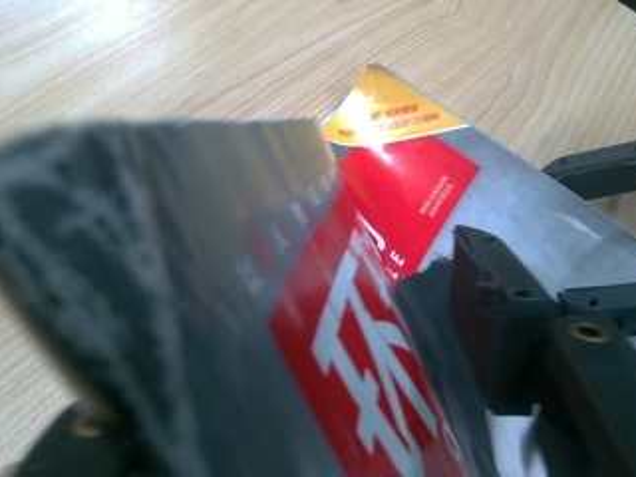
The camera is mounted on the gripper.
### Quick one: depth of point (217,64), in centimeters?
About 19.8 centimeters

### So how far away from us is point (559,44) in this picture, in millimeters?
About 242 millimeters

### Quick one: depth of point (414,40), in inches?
About 8.8 inches

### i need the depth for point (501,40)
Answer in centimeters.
About 23.4 centimeters

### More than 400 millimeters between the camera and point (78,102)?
No

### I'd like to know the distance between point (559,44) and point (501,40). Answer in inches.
About 1.6 inches

